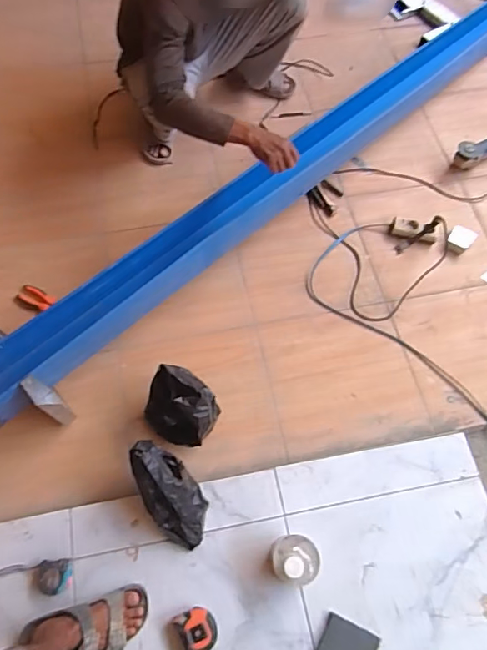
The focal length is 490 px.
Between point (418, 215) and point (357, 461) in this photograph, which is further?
point (418, 215)

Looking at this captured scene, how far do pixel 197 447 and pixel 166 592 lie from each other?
31.8cm

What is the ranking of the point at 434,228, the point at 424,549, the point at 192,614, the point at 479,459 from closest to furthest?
the point at 192,614 < the point at 424,549 < the point at 479,459 < the point at 434,228

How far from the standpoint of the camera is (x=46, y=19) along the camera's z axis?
6.048ft

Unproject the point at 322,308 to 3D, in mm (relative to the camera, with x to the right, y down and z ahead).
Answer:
(222, -48, 1397)

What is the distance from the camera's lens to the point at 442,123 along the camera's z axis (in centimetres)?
164.1

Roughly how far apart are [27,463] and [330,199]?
3.742ft

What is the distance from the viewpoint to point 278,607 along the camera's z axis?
3.524ft

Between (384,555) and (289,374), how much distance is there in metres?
0.47

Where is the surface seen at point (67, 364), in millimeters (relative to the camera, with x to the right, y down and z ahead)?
(-434, 96, 1184)

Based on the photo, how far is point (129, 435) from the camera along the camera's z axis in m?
1.25

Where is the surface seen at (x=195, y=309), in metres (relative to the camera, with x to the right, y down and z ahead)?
(-0.138, -0.046, 1.380)

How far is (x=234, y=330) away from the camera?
4.474ft

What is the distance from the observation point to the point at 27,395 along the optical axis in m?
1.09

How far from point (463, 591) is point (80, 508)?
34.51 inches

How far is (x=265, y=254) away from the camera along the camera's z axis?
1455 millimetres

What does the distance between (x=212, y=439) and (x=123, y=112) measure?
111.0 cm

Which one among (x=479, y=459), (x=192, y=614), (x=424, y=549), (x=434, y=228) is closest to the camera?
(x=192, y=614)

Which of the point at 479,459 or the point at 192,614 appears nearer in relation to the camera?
the point at 192,614

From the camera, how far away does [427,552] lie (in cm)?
113.3

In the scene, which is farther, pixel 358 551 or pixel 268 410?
pixel 268 410

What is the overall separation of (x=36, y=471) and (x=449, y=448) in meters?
1.01

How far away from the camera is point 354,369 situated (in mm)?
1332
